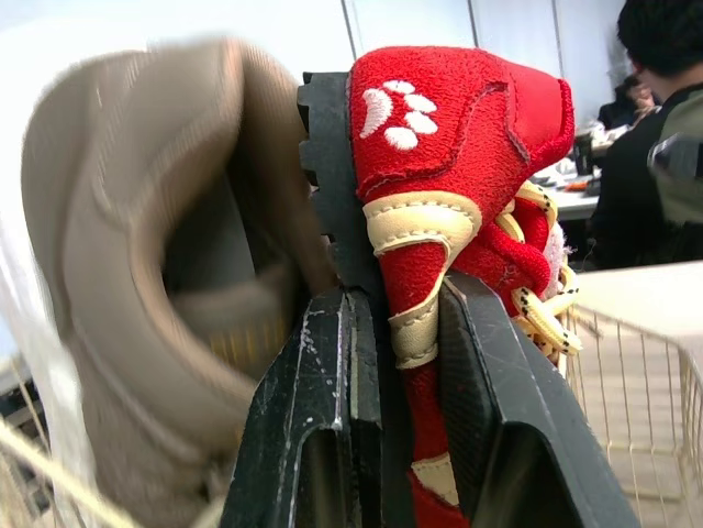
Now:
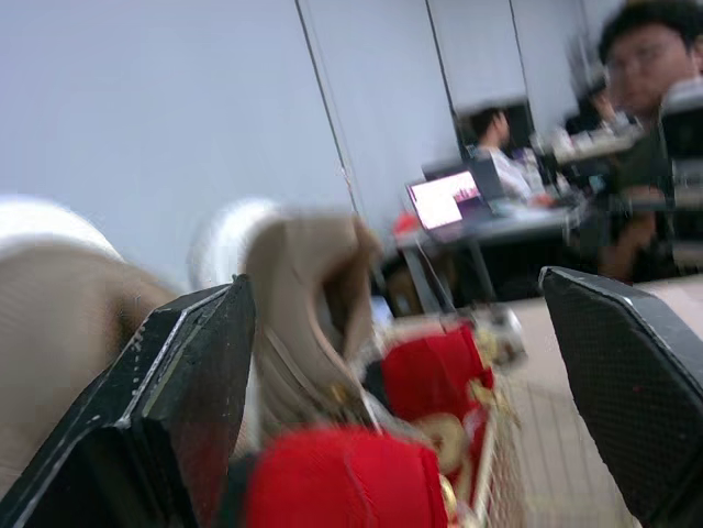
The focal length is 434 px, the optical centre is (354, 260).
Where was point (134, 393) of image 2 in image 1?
on the gripper
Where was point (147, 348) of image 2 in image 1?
on the gripper
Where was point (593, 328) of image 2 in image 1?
on the gripper
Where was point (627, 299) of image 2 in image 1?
on the gripper
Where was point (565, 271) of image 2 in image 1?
on the gripper
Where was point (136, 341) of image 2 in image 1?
on the gripper
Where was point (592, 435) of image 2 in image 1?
on the gripper
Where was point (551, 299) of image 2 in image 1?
on the gripper
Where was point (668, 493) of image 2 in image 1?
on the gripper
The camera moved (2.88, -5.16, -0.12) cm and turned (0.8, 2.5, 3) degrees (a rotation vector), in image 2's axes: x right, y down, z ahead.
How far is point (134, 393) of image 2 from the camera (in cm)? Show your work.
In image 1: it moves with the camera, so can't triangulate
Estimated depth ≈ 5.8 cm
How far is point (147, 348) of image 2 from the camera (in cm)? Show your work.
In image 1: it moves with the camera, so can't triangulate
Estimated depth ≈ 6.5 cm
